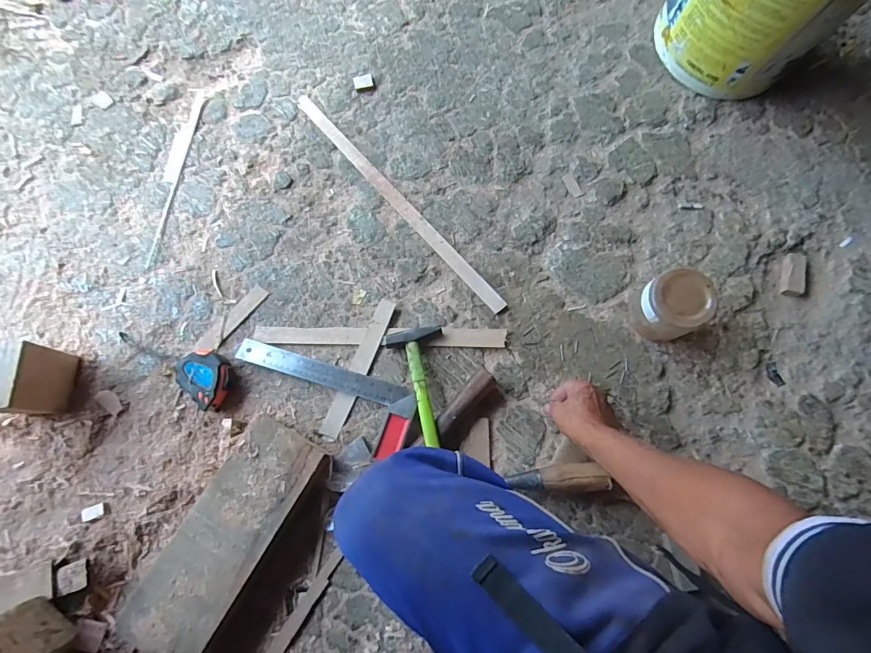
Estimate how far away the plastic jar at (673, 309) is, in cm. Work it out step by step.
Edge pixels: (629, 304), (717, 304)
Real span ≈ 13.7 cm
Span in pixels = 717 - 629 = 88 px
Focal length ≈ 440 px
Distance from the camera = focal length · real span / span in pixels = 440 · 13.7 / 88 = 68.5 cm
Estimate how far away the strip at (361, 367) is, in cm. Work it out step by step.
Edge pixels: (390, 300), (326, 439)
Real span ≈ 24.7 cm
Span in pixels = √((390 - 326)² + (439 - 300)²) = 153 px
Distance from the camera = focal length · real span / span in pixels = 440 · 24.7 / 153 = 71.0 cm
